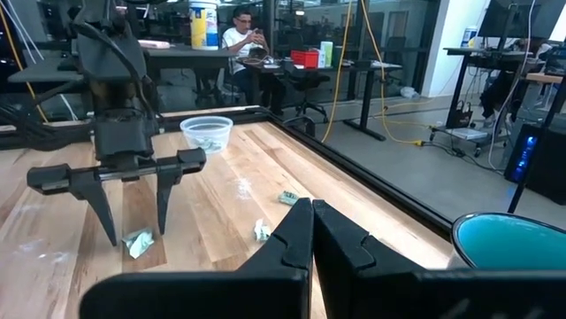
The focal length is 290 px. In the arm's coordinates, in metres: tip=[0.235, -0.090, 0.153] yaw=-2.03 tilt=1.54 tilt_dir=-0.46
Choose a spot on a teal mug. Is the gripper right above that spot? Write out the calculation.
Teal mug: at (501, 240)
Going straight down, the gripper lands: below the image
Offset right in the image ≈ 0.165 m
Offset up in the image ≈ 0.097 m
Image right, in the arm's axes = (cos(yaw), sin(yaw)) = (cos(-2.03), sin(-2.03)) = (-0.443, -0.896)
Image up, in the arm's axes = (-sin(yaw), cos(yaw)) = (0.896, -0.443)
Move = offset right * image right + offset up * image up = 0.165 * (-0.443, -0.896) + 0.097 * (0.896, -0.443) = (0.014, -0.191) m
Goal = tip + move = (0.235, -0.090) + (0.014, -0.191) = (0.249, -0.281) m
Distance to move = sqrt(0.014^2 + (-0.191)^2) = 0.192 m
Lined up (within 0.02 m)? 0.192 >= 0.02, so no
